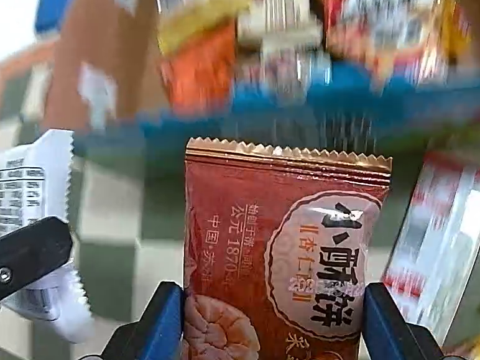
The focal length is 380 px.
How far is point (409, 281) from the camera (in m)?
0.236
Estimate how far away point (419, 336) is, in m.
0.084
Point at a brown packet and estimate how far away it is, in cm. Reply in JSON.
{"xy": [278, 225], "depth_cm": 10.5}
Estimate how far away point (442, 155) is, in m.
0.245
